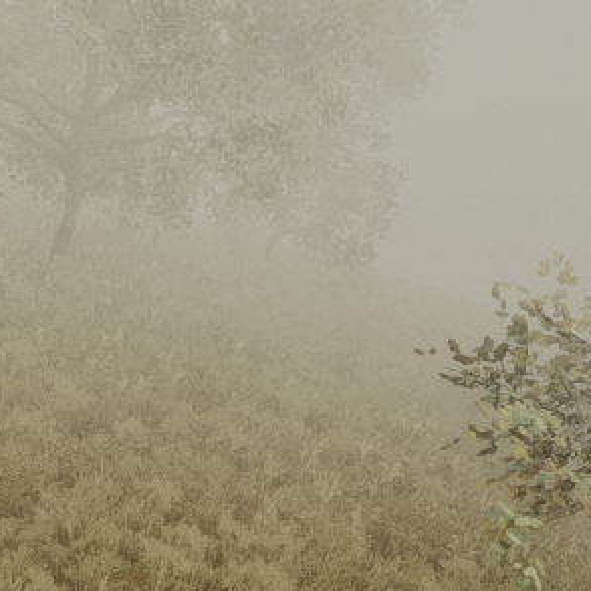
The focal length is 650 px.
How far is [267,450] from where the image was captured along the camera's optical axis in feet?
29.2

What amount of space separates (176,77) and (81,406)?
730cm

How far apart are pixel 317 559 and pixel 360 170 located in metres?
21.6

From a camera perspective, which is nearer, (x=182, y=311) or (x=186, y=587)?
(x=186, y=587)

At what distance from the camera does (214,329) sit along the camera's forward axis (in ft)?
43.6

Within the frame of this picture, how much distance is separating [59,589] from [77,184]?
12.2 meters

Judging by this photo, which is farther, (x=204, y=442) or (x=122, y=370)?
(x=122, y=370)

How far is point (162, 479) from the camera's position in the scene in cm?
681

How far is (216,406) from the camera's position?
947cm

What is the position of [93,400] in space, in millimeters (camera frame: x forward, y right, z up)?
(8352, -2612, -1407)

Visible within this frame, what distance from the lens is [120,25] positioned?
15.6 m

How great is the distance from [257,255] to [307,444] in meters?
21.4

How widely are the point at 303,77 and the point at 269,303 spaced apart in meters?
5.71

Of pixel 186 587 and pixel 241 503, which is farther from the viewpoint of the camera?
pixel 241 503

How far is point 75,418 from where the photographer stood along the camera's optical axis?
801cm

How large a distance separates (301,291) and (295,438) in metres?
14.5

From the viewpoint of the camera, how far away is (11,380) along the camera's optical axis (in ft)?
27.8

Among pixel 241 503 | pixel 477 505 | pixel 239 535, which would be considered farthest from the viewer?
pixel 477 505

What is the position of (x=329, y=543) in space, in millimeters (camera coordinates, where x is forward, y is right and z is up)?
(6431, 362, -2628)

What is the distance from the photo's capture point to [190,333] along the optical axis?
13154 millimetres

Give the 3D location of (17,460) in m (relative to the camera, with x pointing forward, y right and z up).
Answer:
(5.93, -2.61, -1.57)

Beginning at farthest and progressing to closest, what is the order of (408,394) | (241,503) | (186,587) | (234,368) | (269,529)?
(408,394) → (234,368) → (241,503) → (269,529) → (186,587)
